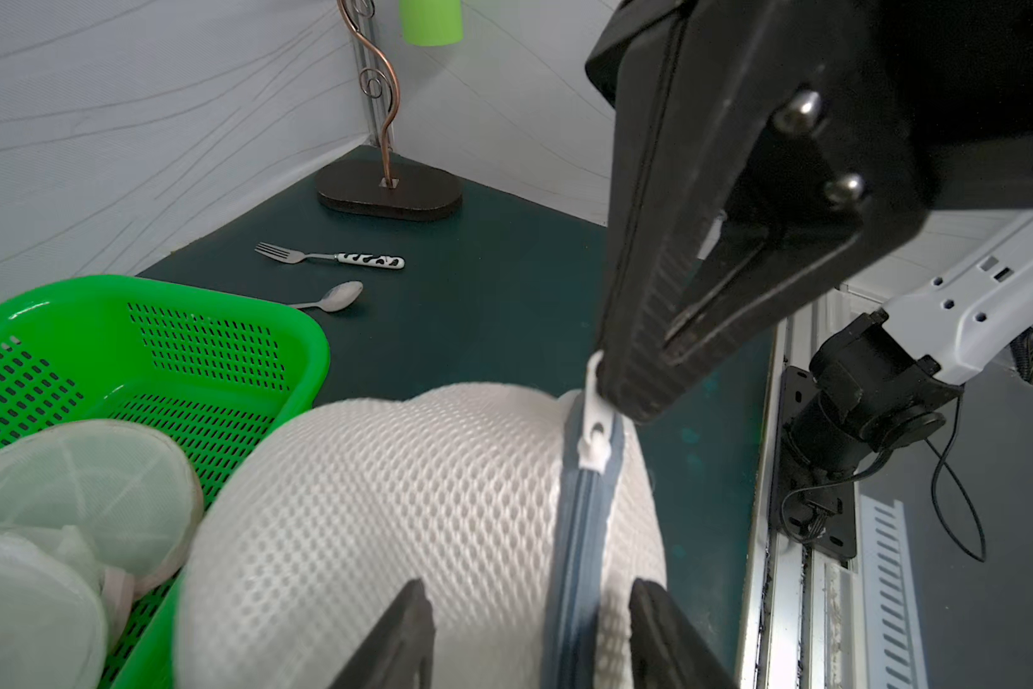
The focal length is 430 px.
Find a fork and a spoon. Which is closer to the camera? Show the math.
Fork: pixel (365, 260), depth ~ 54.4 cm
Spoon: pixel (340, 296), depth ~ 48.6 cm
Compare the depths: 48.6 < 54.4
Answer: spoon
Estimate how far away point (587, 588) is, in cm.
8.9
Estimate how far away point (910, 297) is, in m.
0.311
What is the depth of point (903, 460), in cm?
43.5
